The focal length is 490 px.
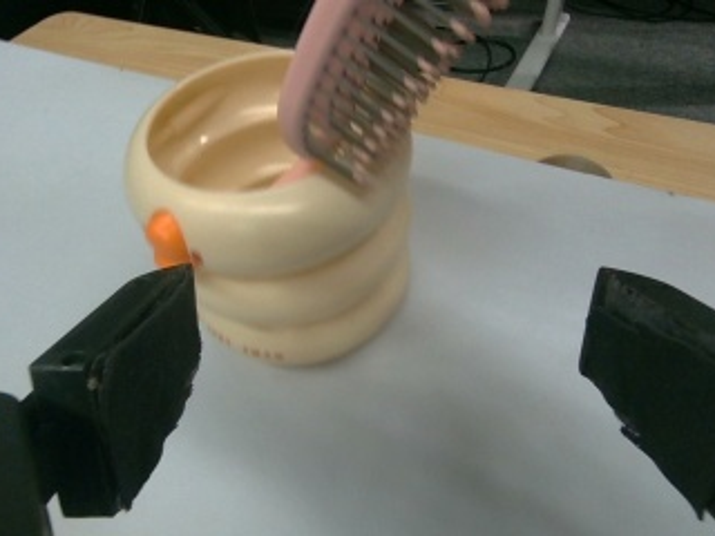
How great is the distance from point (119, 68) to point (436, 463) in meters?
0.384

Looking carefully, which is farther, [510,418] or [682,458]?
[510,418]

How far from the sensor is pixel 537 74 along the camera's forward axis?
4.464 ft

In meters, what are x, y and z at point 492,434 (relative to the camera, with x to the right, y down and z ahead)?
(0.052, 0.065, 0.190)

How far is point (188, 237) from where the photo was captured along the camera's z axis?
5.68 inches

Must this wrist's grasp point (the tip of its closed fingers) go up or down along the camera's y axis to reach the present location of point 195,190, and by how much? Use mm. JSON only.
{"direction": "up", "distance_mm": 29}

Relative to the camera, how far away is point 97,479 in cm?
6.4

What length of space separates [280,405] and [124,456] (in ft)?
0.464

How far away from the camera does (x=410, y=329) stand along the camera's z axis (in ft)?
0.727

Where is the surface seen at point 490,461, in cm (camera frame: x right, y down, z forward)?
(5.0, 7.3, 18.4)

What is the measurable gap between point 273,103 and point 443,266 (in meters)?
0.111

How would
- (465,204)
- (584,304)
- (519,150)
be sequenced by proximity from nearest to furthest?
(584,304) < (465,204) < (519,150)

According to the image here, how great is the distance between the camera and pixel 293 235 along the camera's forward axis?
0.146 m

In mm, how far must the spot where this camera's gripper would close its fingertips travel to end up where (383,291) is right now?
88

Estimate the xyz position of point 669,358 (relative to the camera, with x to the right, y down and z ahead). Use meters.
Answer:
(0.047, 0.014, 0.074)

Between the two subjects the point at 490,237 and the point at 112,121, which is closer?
the point at 490,237

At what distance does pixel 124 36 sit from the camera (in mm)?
462

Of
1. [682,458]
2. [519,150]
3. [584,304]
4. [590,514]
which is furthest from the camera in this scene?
[519,150]

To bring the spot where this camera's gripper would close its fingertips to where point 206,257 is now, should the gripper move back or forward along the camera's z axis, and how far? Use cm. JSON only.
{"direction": "forward", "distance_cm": 3.5}

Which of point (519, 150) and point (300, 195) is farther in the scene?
point (519, 150)

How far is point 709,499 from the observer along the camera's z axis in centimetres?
6.8

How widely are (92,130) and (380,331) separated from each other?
262mm

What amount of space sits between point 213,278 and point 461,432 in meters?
0.112

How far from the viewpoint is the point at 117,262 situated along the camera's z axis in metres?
0.259

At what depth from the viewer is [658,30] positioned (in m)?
1.481

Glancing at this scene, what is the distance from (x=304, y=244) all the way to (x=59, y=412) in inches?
3.74

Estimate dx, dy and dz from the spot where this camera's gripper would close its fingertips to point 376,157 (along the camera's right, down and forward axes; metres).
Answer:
(0.001, -0.039, 0.032)
